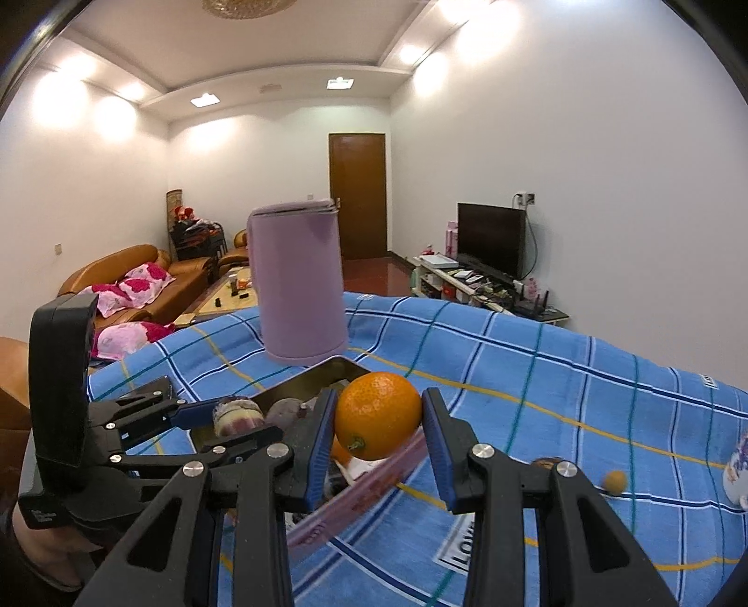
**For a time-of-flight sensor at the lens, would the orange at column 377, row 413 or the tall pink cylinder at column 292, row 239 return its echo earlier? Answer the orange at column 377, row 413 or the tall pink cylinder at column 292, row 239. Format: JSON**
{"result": "the orange"}

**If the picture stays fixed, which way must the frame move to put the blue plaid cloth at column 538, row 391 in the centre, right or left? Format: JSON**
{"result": "right"}

